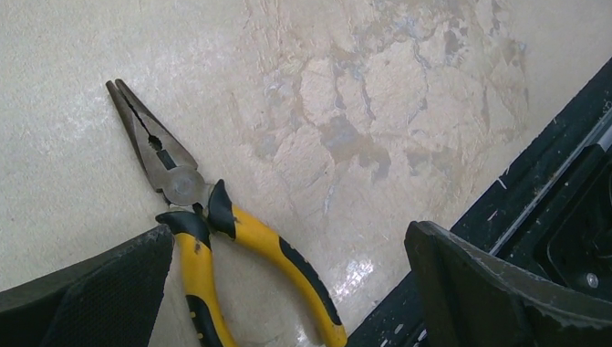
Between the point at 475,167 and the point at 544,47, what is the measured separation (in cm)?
14.8

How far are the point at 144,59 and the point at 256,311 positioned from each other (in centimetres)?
13.6

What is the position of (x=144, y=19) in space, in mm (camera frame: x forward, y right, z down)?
(203, -84, -80)

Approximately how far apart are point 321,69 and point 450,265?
0.517 ft

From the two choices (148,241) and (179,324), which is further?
(179,324)

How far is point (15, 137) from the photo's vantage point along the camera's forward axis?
0.556 feet

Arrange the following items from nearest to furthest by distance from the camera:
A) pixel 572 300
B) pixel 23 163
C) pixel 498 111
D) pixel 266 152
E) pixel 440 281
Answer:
pixel 572 300 < pixel 440 281 < pixel 23 163 < pixel 266 152 < pixel 498 111

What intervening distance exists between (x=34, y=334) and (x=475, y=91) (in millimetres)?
282

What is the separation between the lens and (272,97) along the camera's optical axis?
219 millimetres

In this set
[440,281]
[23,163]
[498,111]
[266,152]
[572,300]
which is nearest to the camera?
[572,300]

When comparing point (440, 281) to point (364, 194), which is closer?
point (440, 281)

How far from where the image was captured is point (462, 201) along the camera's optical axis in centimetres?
25.0

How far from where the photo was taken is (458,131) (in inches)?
10.36

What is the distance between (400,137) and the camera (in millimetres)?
244

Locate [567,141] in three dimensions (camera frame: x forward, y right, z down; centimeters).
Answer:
(30.3, 20.7, -2.6)

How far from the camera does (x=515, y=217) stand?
262 millimetres

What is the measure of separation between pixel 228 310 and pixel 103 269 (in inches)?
3.73

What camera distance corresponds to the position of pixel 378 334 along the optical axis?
207 mm

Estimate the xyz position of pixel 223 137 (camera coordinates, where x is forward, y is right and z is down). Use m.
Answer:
(0.203, -0.042, -0.019)

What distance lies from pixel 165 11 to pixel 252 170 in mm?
97

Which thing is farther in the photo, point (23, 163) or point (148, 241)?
point (23, 163)

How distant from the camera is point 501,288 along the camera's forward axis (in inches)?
3.35

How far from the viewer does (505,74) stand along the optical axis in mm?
296
